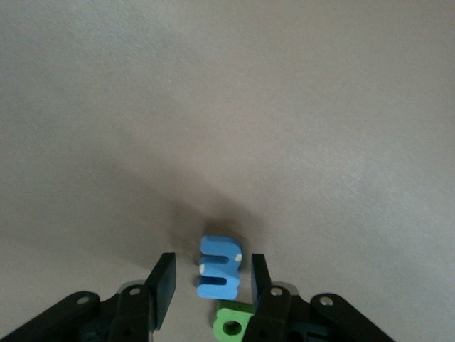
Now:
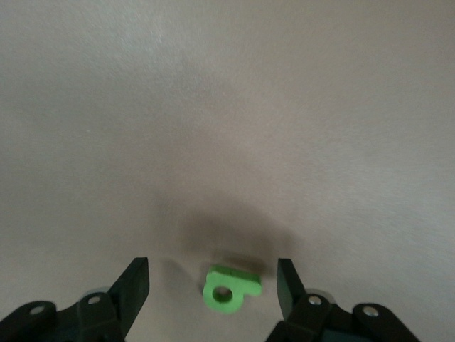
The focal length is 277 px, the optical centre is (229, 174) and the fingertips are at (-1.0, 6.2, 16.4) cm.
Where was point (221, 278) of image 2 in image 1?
[231, 314]
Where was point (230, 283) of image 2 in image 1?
[240, 318]
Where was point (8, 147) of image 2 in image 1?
out of view
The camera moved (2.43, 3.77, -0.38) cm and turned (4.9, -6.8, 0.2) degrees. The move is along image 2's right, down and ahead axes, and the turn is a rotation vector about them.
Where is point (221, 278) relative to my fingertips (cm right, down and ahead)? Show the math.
Match in image 1: (231, 314)
Lens distortion: small
With the camera's turn undone = (231, 314) rotated by (-4.9, 6.8, -0.2) degrees = (266, 346)
Shift in y = 346 − 278 = 68 px
Pixels from centre = 346 − 174 = 172 px
Depth = (focal length × move down − pixels from centre × move ahead) / shift = (277 × 3.77 − 172 × (-0.38)) / 68 = (1044.29 − (-65.36)) / 68 = 1109.65 / 68 = 16.3 cm
Right of the camera = (x − centre x) × depth / focal length = (221 − 229) × 16.3 / 277 = -0.5 cm
Down from the camera = (y − centre y) × depth / focal length = (278 − 174) × 16.3 / 277 = 6.1 cm
From the fingertips = (right, down, depth) − fingertips = (-0.5, 6.1, 16.3) − (-1.0, 6.2, 16.4) = (0.5, -0.1, -0.1) cm
Between the fingers? yes
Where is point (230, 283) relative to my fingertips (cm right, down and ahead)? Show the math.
Match in image 1: (240, 318)
Lens distortion: small
With the camera's turn undone = (240, 318) rotated by (-4.9, 6.8, -0.2) degrees = (275, 352)
Shift in y = 352 − 283 = 69 px
Pixels from centre = 352 − 174 = 178 px
Depth = (focal length × move down − pixels from centre × move ahead) / shift = (277 × 3.77 − 178 × (-0.38)) / 69 = (1044.29 − (-67.64)) / 69 = 1111.93 / 69 = 16.1 cm
Right of the camera = (x − centre x) × depth / focal length = (230 − 229) × 16.1 / 277 = 0.1 cm
Down from the camera = (y − centre y) × depth / focal length = (283 − 174) × 16.1 / 277 = 6.3 cm
From the fingertips = (right, down, depth) − fingertips = (0.1, 6.3, 16.1) − (-1.0, 6.2, 16.4) = (1.1, 0.1, -0.3) cm
Between the fingers? yes
